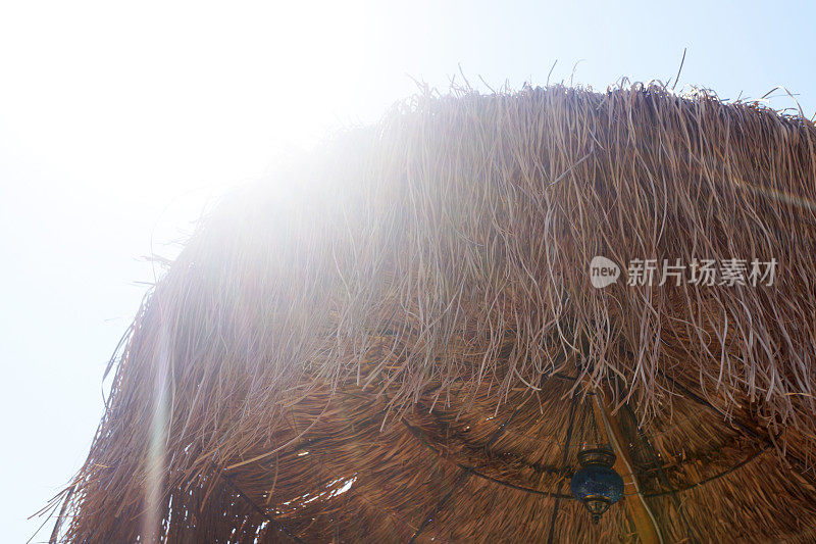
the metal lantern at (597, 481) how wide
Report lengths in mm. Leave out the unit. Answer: 161
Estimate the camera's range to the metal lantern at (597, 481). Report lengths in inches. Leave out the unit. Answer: 79
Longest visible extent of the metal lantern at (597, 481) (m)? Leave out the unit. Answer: 0.23
